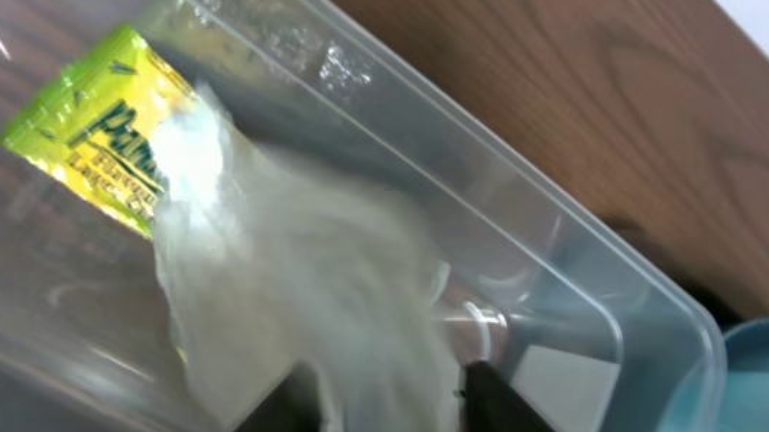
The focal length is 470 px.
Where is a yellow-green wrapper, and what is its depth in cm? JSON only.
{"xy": [81, 132], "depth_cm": 15.6}
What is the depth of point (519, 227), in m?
0.155
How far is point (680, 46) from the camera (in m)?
0.310
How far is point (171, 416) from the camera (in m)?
0.175
